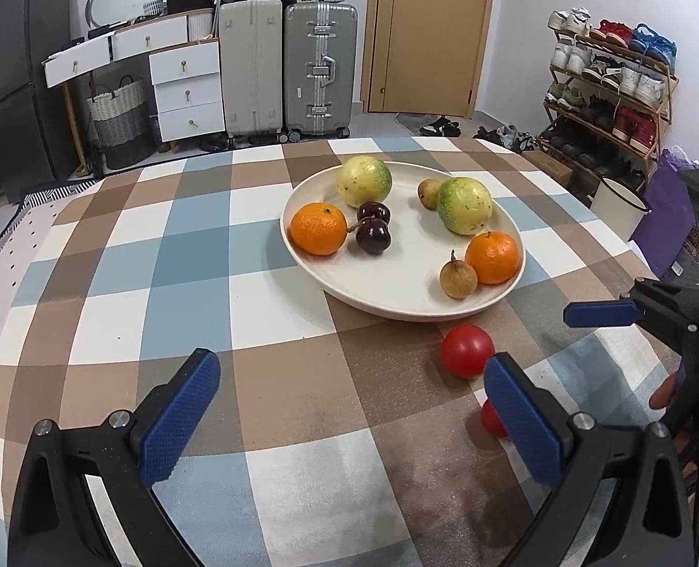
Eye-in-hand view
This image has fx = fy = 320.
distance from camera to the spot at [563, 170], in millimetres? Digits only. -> 1157
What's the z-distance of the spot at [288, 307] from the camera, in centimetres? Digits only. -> 20.7
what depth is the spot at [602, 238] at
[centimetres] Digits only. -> 29.6
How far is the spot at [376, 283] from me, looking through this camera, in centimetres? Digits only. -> 22.4
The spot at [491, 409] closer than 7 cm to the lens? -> nope
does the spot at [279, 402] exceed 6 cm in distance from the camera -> yep
